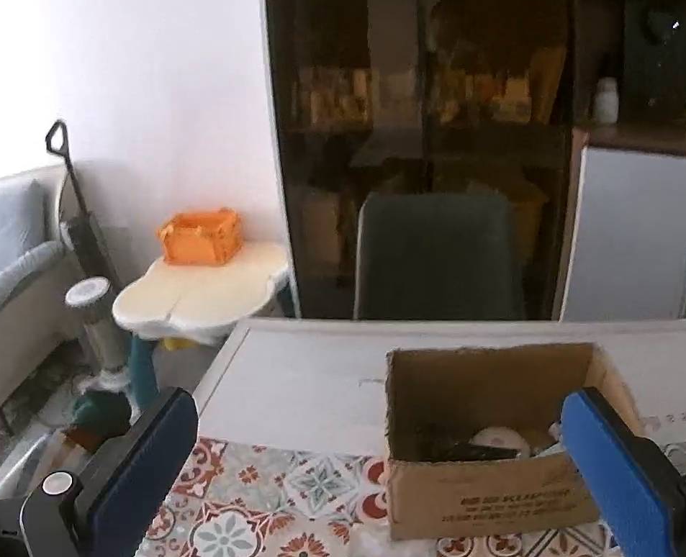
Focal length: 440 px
what is distance of the surface at (563, 553) to the camera
In cm, please. Just the number.
Answer: 35.2
Tell me the depth offset from the surface at (609, 378) to the surface at (645, 25). In cm, please. Just the number.
Answer: 62.7
Give me the range from the camera to the surface at (503, 316). In cm, please. Just the number.
Answer: 100.9
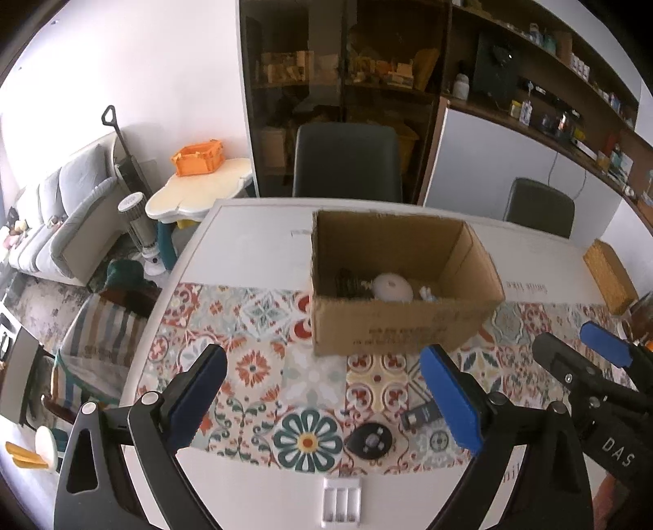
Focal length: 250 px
what is distance of the surface at (124, 190) to the camera
In cm, please. Just the number.
Answer: 132.8
Give me the range from the camera to the surface at (273, 188). In cm, please. Just the number.
Answer: 125.6
